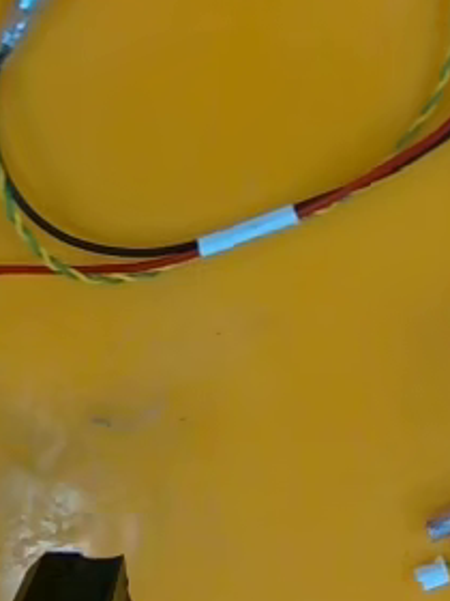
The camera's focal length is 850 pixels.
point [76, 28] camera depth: 175mm
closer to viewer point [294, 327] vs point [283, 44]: point [283, 44]
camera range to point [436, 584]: 236mm
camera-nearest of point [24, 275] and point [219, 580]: point [24, 275]
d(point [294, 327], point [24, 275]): 63mm
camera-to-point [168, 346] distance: 206mm
